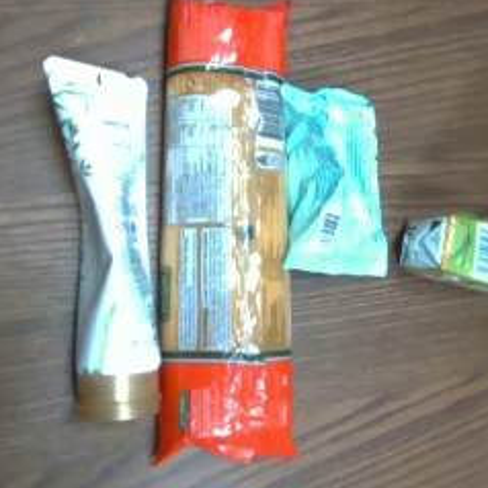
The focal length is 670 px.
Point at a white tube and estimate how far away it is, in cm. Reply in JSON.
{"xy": [101, 99], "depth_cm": 39.9}
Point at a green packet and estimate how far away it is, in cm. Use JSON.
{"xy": [478, 253], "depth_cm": 44.4}
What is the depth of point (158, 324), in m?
0.411
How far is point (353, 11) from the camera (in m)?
0.500
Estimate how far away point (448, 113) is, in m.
0.513
